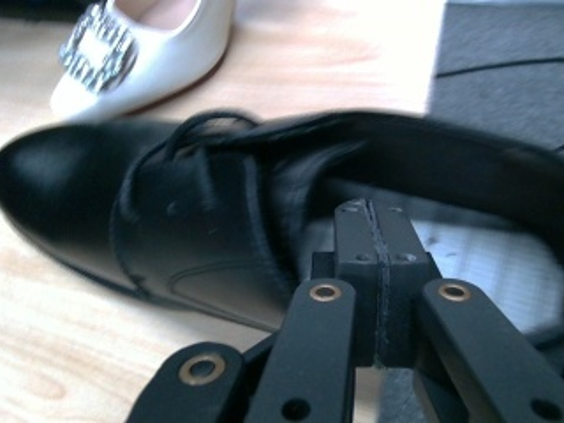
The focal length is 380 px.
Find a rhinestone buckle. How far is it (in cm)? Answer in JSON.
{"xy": [101, 76], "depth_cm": 21.6}
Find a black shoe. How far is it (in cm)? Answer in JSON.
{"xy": [171, 207], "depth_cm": 14.3}
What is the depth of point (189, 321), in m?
0.194
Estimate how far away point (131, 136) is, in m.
0.167
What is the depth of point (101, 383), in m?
0.187
